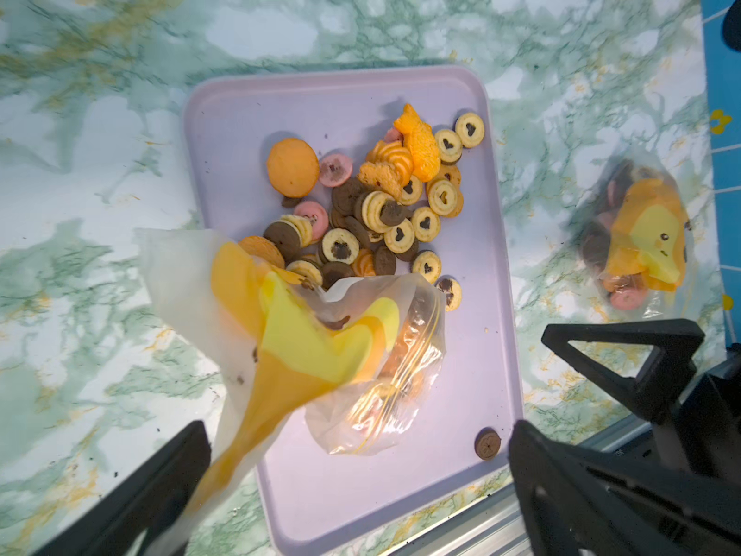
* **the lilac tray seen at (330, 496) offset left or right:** 0.8 inches left
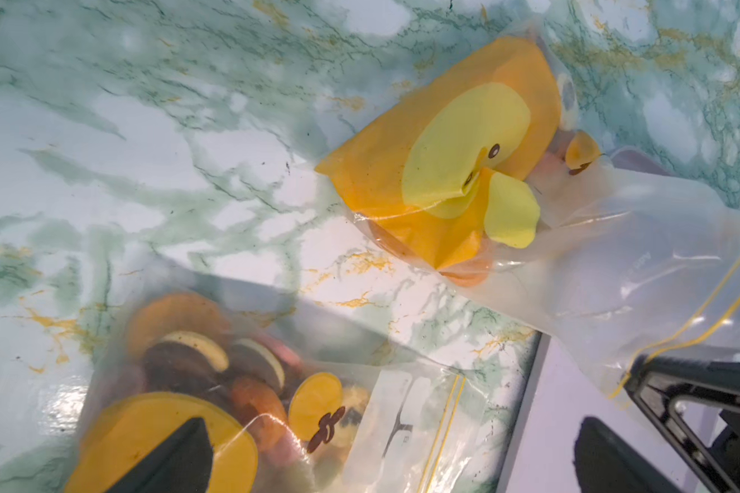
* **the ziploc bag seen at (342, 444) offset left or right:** 0.8 inches left
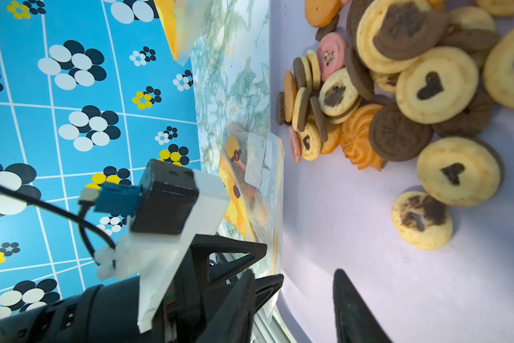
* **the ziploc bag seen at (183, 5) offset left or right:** 7.2 inches left
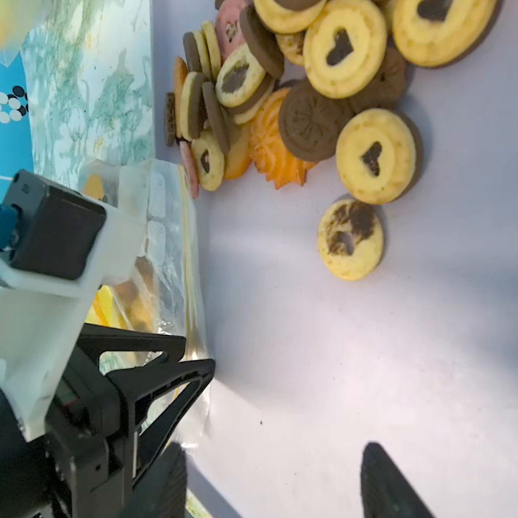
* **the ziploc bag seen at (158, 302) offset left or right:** 3.2 inches left
